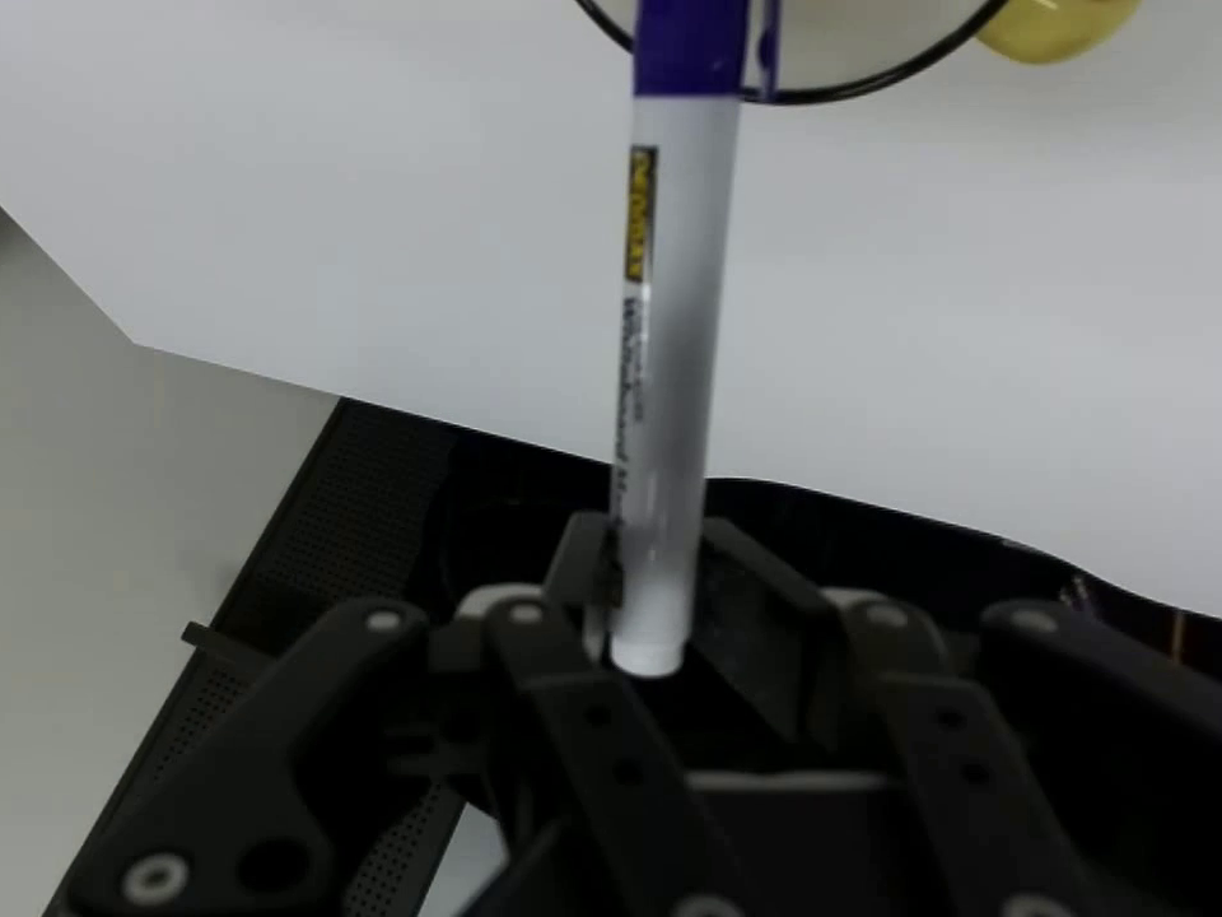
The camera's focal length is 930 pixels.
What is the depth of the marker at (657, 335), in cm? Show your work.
Real size ≈ 1.4 cm
Edges: (621, 332), (715, 341)
Size in pixels = √((715 - 621)² + (341 - 332)²) = 94 px
Depth = focal length × real size / size in pixels = 930 × 1.4 / 94 = 13.9 cm
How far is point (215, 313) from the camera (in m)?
0.65
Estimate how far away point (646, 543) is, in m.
0.15
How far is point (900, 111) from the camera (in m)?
0.29
